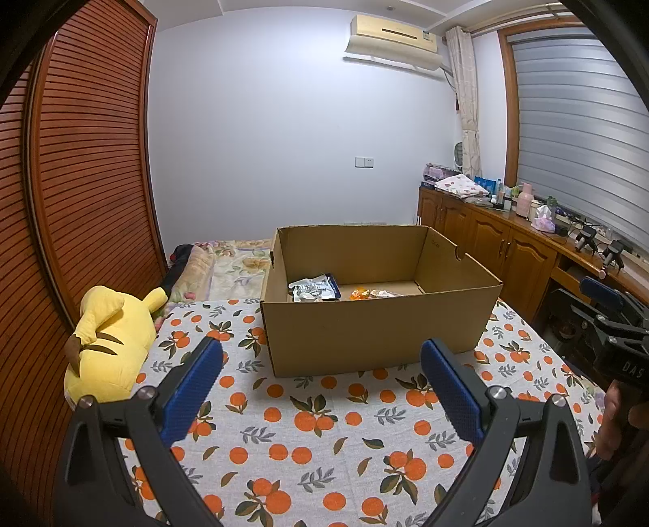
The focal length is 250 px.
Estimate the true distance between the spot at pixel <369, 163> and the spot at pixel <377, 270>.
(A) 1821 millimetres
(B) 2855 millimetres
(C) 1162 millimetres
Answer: A
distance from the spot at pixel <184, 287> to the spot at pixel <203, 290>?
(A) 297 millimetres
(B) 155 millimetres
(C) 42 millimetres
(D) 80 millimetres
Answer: D
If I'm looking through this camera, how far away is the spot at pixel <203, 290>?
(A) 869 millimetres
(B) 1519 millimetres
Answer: A
